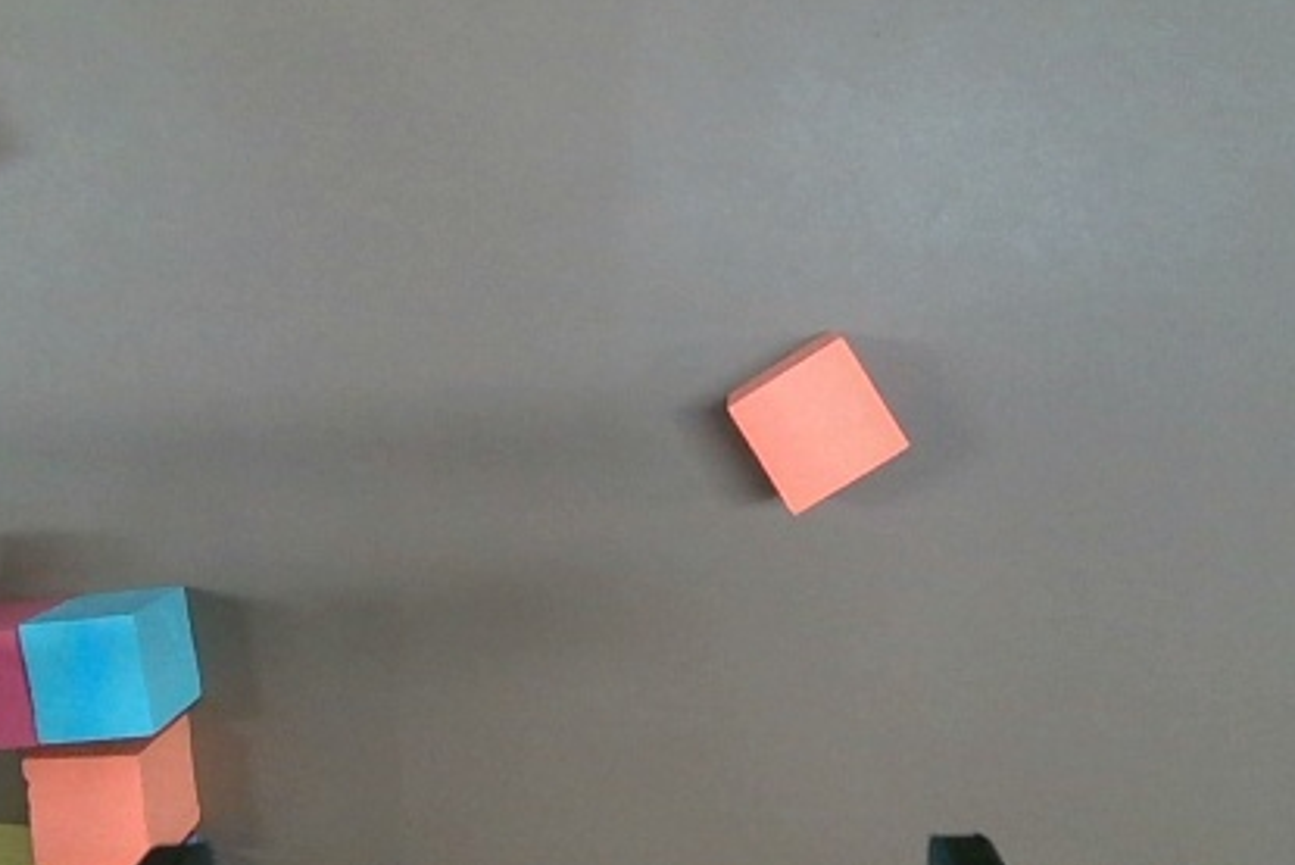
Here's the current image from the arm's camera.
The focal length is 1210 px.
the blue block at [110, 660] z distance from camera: 57.9 cm
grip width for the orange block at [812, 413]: 6.1 cm
